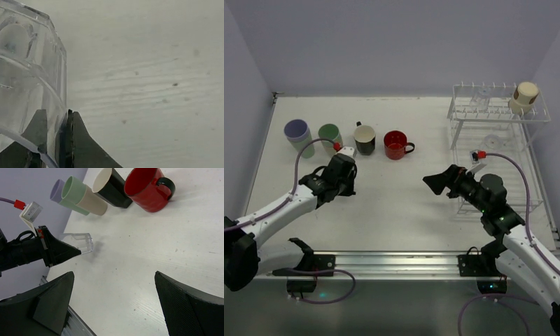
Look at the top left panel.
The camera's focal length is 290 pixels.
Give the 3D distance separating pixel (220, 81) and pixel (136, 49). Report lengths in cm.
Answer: 7.5 cm
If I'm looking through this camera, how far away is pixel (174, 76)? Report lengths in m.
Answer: 0.235 m
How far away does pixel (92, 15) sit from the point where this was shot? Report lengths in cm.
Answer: 21.3 cm
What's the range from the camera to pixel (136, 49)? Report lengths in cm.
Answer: 22.5 cm
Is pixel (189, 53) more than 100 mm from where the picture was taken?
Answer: yes
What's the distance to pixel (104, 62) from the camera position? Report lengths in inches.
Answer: 8.7 in
